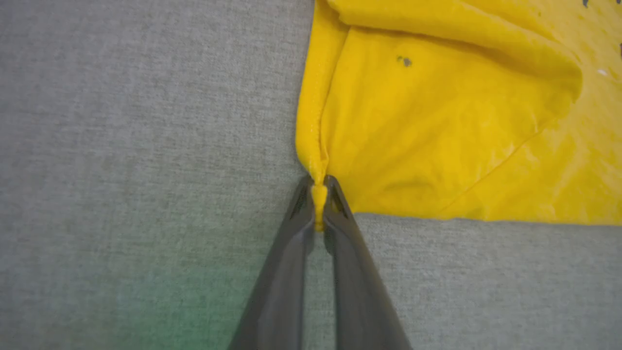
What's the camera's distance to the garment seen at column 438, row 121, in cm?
10.7 centimetres
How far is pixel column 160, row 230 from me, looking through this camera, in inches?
3.6 inches
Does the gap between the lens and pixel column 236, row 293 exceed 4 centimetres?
yes
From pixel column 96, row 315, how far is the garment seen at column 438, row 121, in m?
0.159 metres
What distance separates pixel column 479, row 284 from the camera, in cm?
10.4 centimetres
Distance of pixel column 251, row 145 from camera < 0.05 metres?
no
